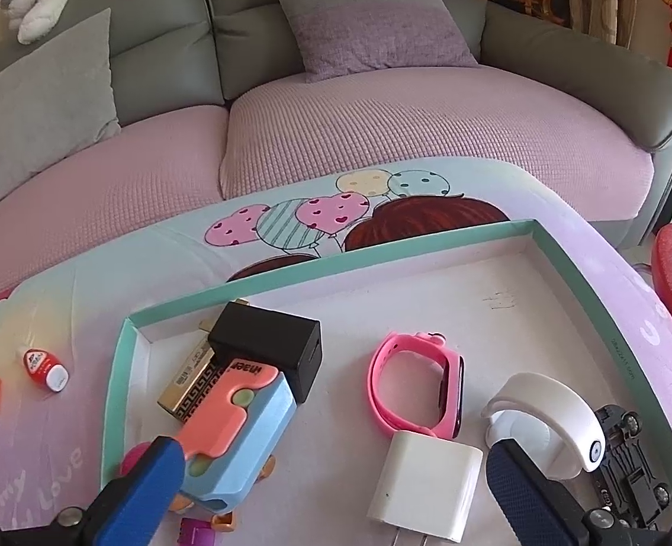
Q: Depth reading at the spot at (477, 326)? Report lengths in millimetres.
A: 206mm.
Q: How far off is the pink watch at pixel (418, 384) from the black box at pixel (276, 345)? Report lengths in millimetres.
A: 79mm.
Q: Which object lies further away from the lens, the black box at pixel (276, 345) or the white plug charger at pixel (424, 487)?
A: The black box.
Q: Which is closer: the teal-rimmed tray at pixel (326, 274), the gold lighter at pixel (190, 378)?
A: The gold lighter.
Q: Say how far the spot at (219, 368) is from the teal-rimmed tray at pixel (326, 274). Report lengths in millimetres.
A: 86mm.
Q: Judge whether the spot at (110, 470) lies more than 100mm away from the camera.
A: Yes.
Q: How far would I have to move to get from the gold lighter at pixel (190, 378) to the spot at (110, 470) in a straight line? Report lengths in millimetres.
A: 70mm.
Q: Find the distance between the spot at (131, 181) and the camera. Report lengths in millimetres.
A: 454mm.
